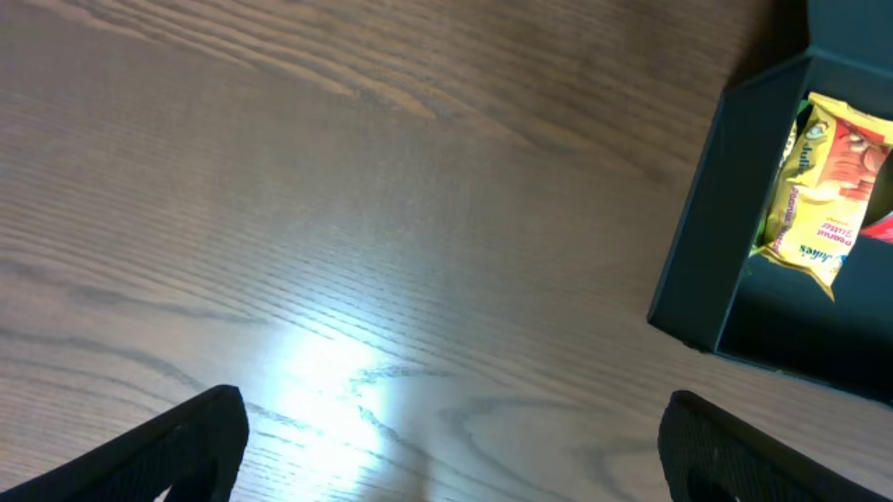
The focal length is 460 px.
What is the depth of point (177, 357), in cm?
34.8
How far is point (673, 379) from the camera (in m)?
0.35
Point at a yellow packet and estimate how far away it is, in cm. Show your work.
Position in the image: (842, 148)
Opposite edges: (794, 268), (854, 110)
Size in pixels = sqrt((854 - 794)^2 + (268 - 110)^2) = 169 px
Real size: about 10.6 cm
Distance = focal length * real size / size in pixels = 460 * 10.6 / 169 = 28.9 cm
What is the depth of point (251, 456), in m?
0.35
